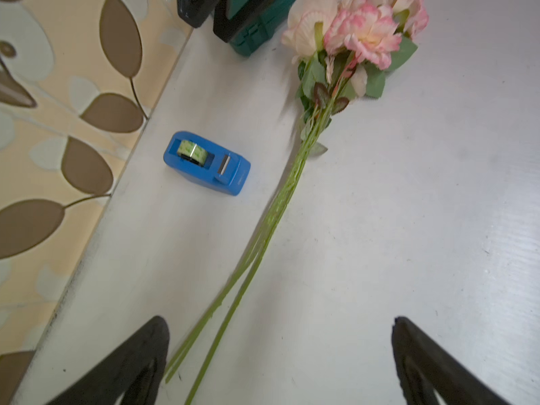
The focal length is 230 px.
Q1. If the picture were rotated 270 degrees clockwise, would the bouquet appear below or above the blue tape dispenser?
A) below B) above
A1. B

Q2. An arm moving in from the image's left side grabs the first object it reaches horizontally. Which is it, the blue tape dispenser or the bouquet?
A) the bouquet B) the blue tape dispenser
A2. B

Q3. Once the picture is rotated 180 degrees, which would have the larger top-origin y pixel value, the blue tape dispenser or the bouquet?
A) the bouquet B) the blue tape dispenser
A3. A

